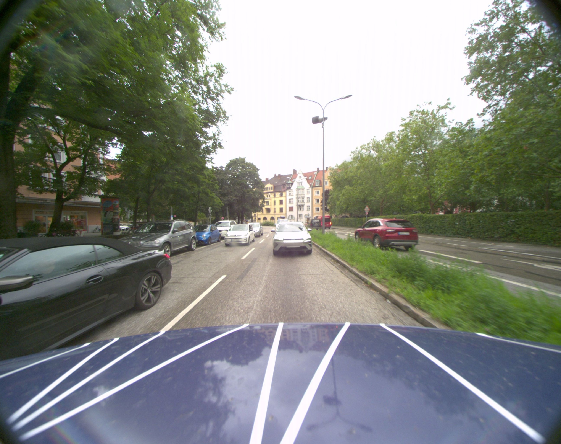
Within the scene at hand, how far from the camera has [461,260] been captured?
325 inches

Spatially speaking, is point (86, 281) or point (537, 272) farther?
point (537, 272)

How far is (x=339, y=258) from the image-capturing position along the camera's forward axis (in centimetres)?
785

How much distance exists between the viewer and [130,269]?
339cm

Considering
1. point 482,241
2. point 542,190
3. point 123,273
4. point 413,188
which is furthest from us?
point 542,190

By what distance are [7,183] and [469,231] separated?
998 inches

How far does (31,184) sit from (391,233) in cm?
2692

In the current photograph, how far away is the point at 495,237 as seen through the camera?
12.5 m

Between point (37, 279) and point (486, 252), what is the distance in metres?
15.3

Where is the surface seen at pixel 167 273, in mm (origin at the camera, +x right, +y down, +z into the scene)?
(-2466, 1054, 4253)

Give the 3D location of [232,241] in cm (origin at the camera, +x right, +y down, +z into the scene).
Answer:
(-309, 108, 1255)

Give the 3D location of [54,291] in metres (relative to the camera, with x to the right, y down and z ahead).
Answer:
(-2.68, 0.80, 2.32)

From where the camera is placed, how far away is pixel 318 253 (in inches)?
388

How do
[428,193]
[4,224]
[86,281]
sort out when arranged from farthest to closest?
[428,193] → [4,224] → [86,281]

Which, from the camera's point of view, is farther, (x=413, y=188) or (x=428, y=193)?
(x=413, y=188)

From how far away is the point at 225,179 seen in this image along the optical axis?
4014 centimetres

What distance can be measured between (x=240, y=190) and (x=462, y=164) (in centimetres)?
3579

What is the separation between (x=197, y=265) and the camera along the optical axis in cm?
779

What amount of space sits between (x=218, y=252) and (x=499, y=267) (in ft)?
39.7

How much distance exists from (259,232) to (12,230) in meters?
14.8

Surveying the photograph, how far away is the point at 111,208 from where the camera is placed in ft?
61.3

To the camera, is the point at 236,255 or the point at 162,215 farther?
the point at 162,215

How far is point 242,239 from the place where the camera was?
12678 millimetres
